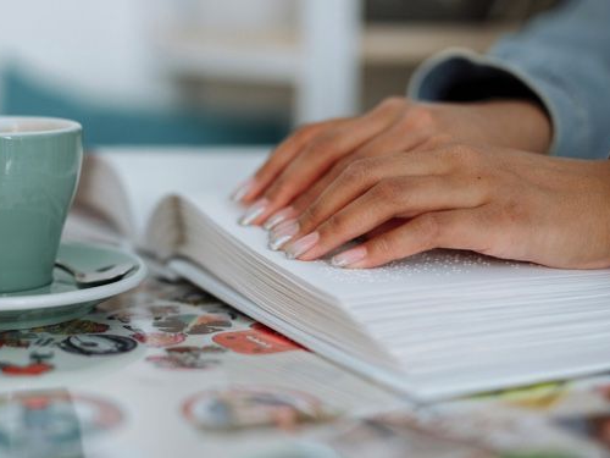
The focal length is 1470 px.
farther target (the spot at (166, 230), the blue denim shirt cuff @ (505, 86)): blue denim shirt cuff @ (505, 86)
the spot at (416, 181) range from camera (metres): 0.654
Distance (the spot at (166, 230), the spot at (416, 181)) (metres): 0.154
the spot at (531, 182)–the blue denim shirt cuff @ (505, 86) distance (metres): 0.212
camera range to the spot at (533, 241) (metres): 0.653
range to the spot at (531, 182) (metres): 0.670
